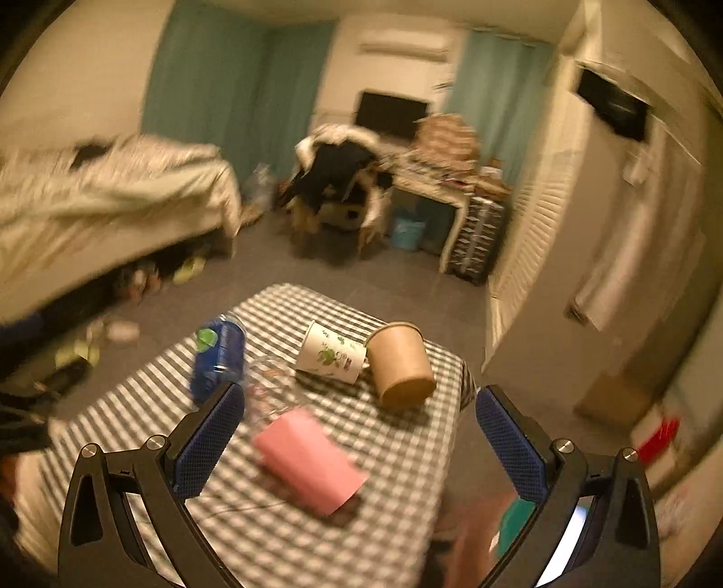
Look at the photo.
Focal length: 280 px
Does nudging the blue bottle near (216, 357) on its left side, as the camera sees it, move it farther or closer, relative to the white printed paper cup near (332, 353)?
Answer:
Closer.
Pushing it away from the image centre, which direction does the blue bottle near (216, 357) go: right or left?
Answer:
Left.
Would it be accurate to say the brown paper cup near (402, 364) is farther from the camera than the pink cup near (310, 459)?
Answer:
Yes.
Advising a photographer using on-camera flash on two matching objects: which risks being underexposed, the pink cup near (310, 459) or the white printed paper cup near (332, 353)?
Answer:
The white printed paper cup.
